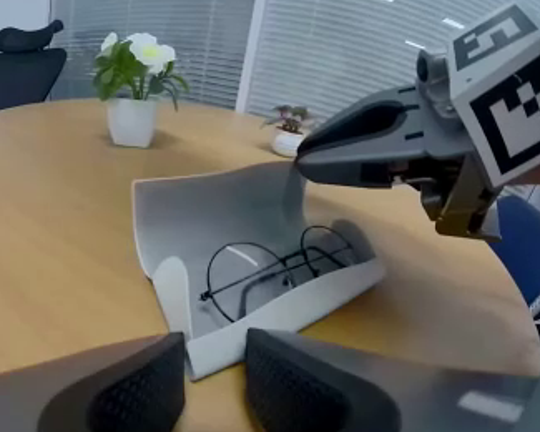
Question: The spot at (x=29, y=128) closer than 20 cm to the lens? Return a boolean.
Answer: false

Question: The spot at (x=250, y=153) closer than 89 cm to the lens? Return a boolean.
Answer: true

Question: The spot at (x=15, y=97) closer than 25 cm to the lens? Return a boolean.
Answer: false

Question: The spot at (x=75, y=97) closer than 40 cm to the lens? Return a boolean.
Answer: false

